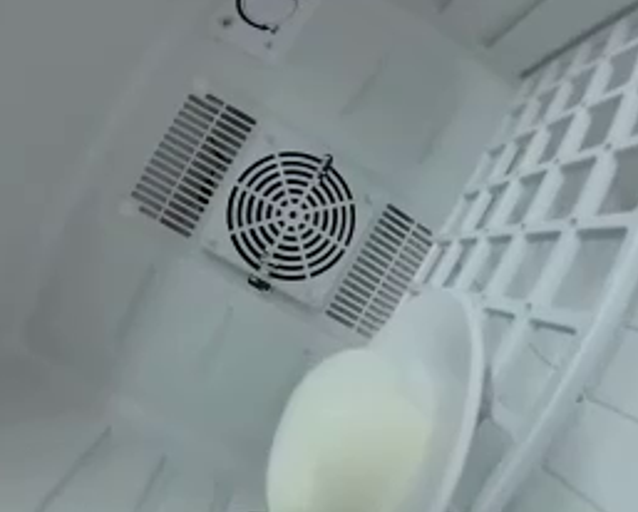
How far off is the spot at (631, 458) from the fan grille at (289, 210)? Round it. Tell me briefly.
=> Looks like 28 cm.
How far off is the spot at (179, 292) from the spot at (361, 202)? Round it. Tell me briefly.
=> Looks like 13 cm.
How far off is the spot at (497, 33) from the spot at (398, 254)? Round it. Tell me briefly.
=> Looks like 17 cm.
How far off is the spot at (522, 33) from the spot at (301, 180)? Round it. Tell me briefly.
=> Looks like 17 cm.
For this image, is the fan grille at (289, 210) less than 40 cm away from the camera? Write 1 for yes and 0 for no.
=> 1
